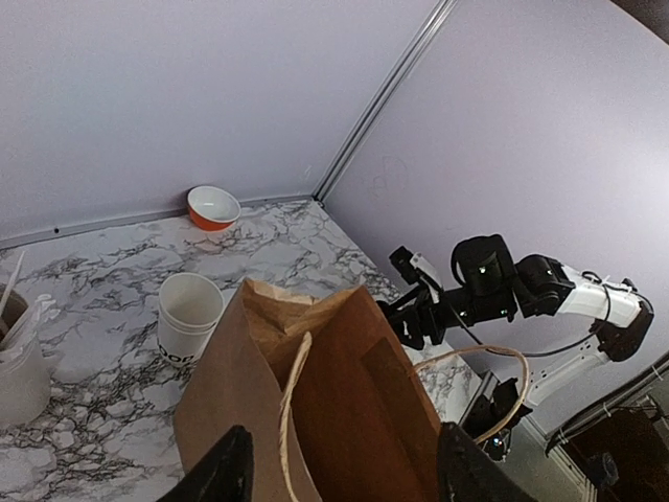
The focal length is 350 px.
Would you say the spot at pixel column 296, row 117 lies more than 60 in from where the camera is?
nope
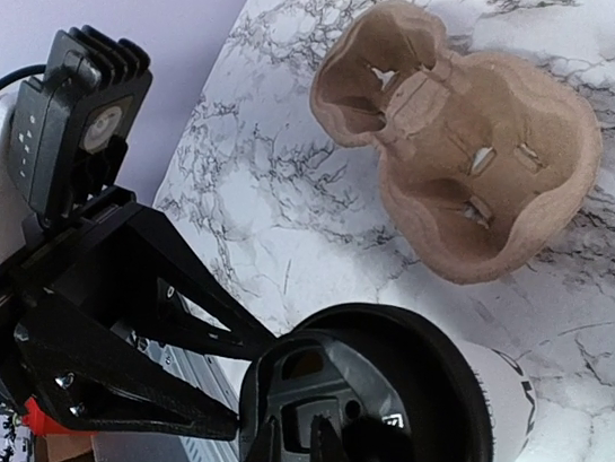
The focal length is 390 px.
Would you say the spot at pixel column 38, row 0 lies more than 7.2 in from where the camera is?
yep
